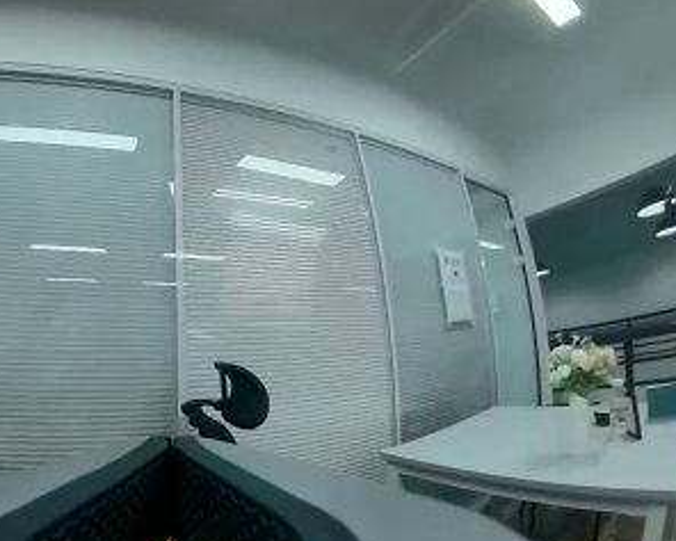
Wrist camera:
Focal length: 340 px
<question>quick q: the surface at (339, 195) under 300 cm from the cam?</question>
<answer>yes</answer>
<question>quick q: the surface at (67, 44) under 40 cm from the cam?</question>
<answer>no</answer>
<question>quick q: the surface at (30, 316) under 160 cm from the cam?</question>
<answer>yes</answer>
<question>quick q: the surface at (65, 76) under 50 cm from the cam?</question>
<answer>no</answer>
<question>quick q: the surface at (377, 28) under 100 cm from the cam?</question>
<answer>no</answer>
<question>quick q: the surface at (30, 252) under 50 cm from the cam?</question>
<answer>no</answer>
